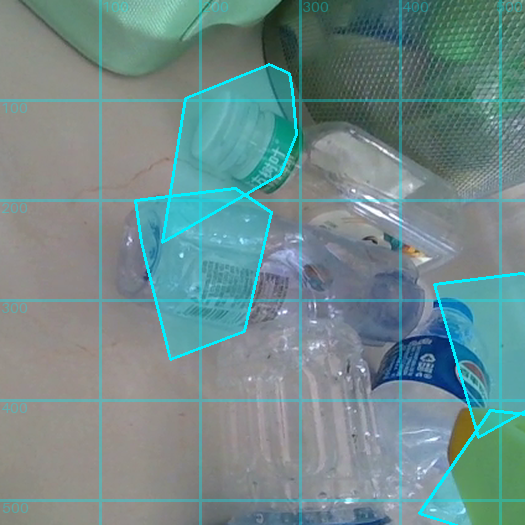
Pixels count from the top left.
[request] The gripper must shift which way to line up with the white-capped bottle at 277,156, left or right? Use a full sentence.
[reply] Measured against the claw, the white-capped bottle at 277,156 lies right.
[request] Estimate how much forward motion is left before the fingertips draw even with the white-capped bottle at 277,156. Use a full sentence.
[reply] The axial distance from the jaws to the white-capped bottle at 277,156 is 17.7 centimetres.
